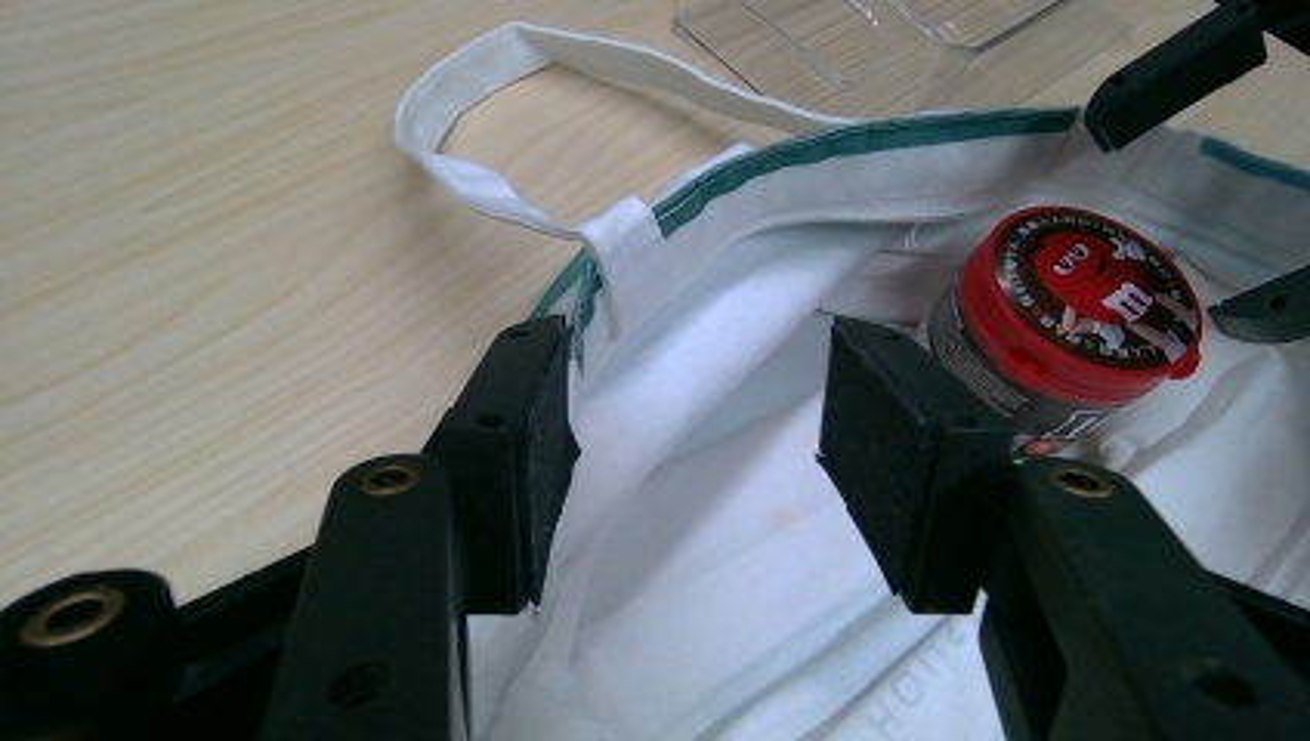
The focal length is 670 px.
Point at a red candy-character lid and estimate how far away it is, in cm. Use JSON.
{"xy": [1067, 304], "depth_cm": 19.0}
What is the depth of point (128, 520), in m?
0.20
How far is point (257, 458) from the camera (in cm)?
21.5
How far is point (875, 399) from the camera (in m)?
0.09
